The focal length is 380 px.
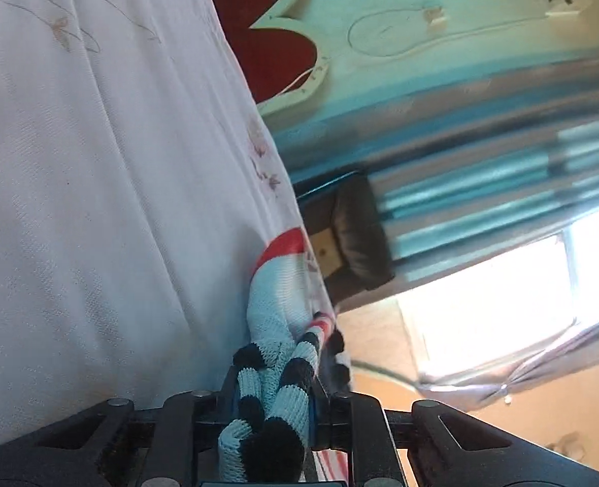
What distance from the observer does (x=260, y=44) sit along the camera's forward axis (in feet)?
4.62

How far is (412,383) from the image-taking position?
1.73 metres

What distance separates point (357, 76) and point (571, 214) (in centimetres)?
110.2

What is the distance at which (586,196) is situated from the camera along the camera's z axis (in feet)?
4.44

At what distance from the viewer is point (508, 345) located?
64.97 inches

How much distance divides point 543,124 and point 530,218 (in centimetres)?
41.4

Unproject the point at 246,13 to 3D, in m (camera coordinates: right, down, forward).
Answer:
(-0.198, -0.966, 1.375)

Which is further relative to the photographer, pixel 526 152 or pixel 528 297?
pixel 528 297

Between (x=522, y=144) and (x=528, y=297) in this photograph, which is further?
(x=528, y=297)

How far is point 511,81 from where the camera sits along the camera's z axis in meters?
1.32

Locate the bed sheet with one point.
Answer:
[19,189]

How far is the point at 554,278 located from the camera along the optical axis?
156.2 centimetres

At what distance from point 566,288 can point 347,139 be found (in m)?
1.30

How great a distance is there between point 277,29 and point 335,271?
39.60 inches

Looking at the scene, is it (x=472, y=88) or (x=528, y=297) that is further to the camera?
(x=528, y=297)

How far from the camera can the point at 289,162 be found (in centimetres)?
145.9

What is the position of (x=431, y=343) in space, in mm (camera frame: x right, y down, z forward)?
(635, 462, 1699)

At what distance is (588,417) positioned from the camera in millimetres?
1622
